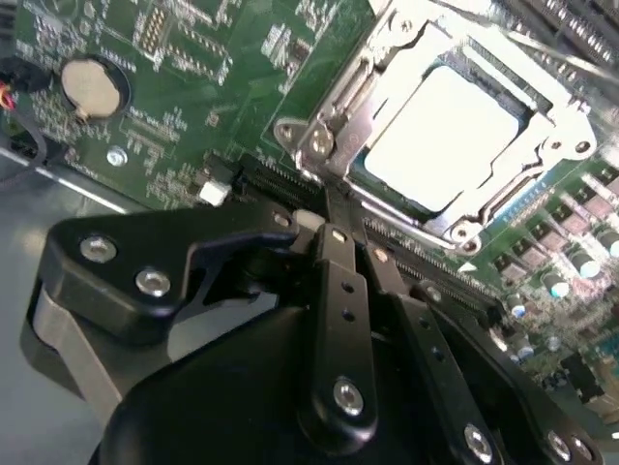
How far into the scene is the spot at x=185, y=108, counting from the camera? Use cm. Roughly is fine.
About 14 centimeters.
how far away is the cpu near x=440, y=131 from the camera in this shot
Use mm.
132 millimeters or so.
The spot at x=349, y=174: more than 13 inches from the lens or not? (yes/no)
no
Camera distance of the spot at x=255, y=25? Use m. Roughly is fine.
Its depth is about 0.12 meters.
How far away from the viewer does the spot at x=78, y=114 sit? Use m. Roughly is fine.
Around 0.14 meters.
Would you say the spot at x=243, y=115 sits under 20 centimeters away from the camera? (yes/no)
yes
